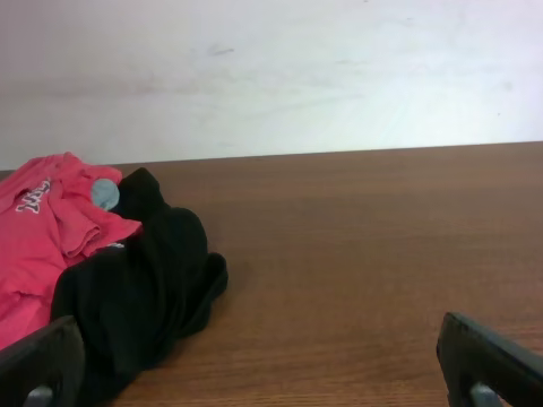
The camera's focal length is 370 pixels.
I need to know: is the surface at <304, 354> nearer the camera than the surface at <100, 52> is?
yes

How far apart, point to point, are the surface at <387, 16> and the surface at <304, 354>? Tell me briefly.
roughly 47.7 cm

How long would a straight line from the surface at <102, 26> to the surface at <402, 197> be? Tell me briefly.
My estimate is 48.1 cm.

Could you work out the distance between the surface at <356, 257> and the surface at <120, 69>? Tell me briefly.
Roughly 44.4 cm.

